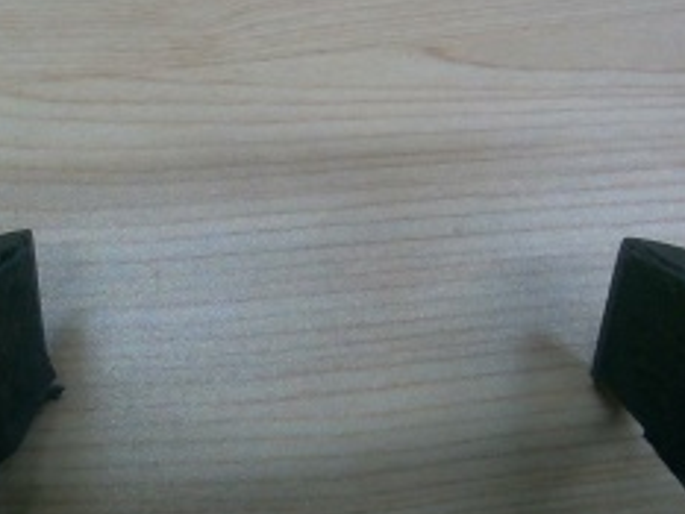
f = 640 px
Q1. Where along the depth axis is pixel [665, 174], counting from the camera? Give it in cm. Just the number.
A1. 14

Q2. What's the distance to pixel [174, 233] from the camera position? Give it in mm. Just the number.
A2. 127

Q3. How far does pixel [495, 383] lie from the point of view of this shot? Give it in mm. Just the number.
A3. 125

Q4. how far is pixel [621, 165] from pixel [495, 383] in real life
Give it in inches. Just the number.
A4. 2

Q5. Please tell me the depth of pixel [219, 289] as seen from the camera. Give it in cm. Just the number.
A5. 12

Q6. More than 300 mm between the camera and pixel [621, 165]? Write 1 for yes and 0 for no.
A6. 0

